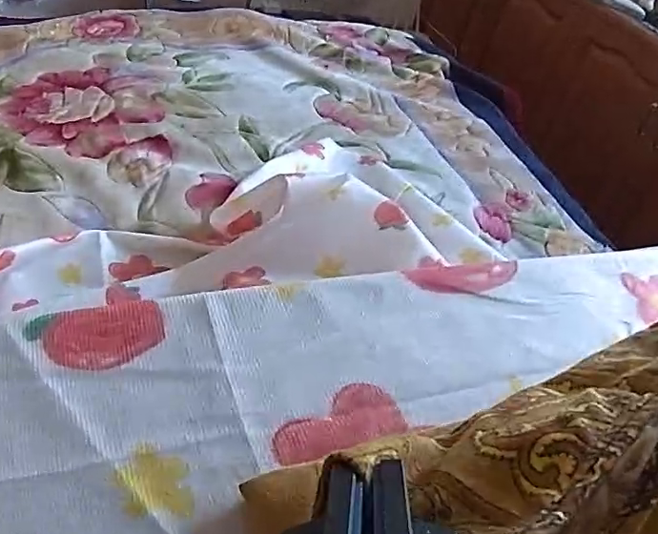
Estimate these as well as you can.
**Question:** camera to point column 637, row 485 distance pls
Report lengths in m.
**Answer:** 0.117 metres

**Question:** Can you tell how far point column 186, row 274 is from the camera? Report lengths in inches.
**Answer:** 22.5 inches

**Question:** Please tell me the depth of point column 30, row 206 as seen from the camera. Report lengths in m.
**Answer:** 0.618 metres

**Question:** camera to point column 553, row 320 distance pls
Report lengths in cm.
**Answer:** 24.9 centimetres

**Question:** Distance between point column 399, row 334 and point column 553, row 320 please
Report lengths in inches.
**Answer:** 3.1 inches

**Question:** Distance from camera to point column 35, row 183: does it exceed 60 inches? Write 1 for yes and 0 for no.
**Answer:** 0

